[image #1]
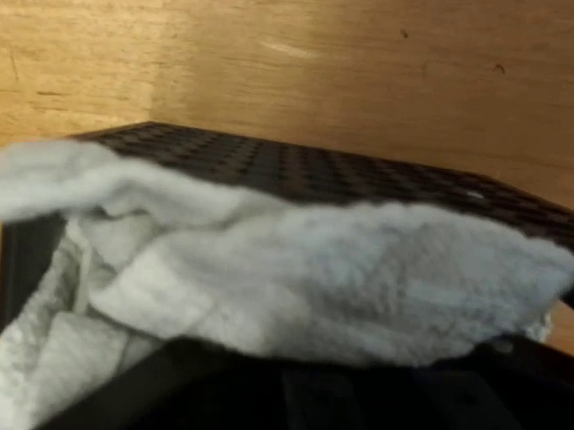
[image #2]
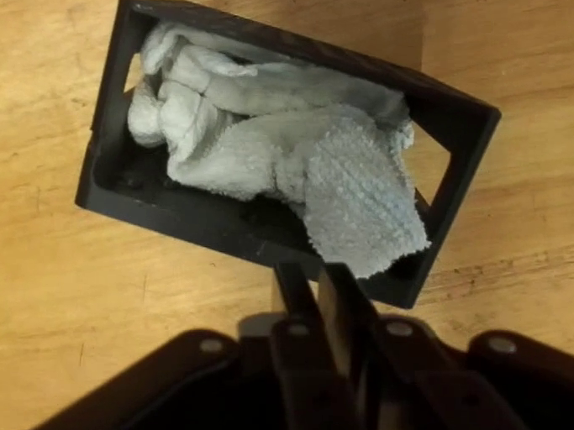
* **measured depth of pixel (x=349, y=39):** 34 cm
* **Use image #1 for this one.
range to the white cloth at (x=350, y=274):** 11 cm
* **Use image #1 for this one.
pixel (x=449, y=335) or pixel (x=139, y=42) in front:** pixel (x=449, y=335)
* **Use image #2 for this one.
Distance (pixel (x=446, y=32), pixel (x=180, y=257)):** 20 cm
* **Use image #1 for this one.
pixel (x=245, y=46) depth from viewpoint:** 25 cm
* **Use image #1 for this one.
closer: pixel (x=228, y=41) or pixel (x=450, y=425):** pixel (x=450, y=425)
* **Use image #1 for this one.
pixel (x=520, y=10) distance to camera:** 25 cm
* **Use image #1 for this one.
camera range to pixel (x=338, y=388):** 10 cm
